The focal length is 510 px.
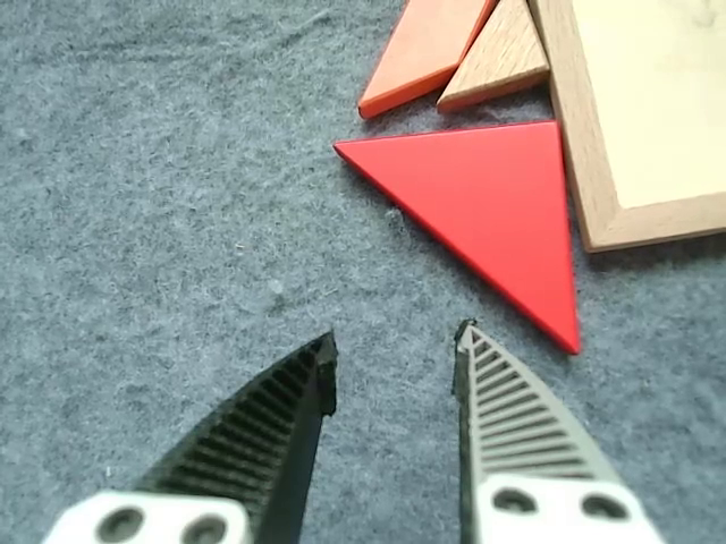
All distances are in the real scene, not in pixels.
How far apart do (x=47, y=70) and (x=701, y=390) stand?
0.823 feet

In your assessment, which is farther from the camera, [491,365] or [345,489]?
[345,489]

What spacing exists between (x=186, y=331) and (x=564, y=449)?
127 millimetres

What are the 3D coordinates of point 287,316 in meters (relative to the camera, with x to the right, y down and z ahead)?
(-0.024, 0.014, 0.164)

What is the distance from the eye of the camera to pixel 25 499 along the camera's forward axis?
0.568ft

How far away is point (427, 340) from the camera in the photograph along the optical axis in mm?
154

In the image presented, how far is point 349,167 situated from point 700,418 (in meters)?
0.124

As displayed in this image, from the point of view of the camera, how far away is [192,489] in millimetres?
82

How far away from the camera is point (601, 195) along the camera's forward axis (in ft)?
0.472

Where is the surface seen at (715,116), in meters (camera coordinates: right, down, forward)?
(0.100, -0.044, 0.145)

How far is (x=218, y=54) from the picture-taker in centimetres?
18.7

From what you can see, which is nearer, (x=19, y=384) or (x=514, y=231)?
(x=514, y=231)

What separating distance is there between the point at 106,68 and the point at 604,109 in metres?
0.178

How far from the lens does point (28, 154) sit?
0.199 meters

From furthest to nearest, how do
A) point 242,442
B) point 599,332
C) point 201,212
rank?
1. point 201,212
2. point 599,332
3. point 242,442

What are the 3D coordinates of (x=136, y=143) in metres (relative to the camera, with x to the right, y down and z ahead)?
(-0.083, -0.048, 0.189)

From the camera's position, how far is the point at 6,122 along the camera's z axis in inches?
8.02

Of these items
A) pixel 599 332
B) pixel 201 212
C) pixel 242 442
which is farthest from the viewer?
pixel 201 212

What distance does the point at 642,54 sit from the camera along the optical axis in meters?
0.152

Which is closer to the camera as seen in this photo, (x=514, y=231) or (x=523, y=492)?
(x=523, y=492)

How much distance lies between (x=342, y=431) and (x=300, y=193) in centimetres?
7.8

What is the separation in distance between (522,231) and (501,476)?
83mm

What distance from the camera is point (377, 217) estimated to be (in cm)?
16.4
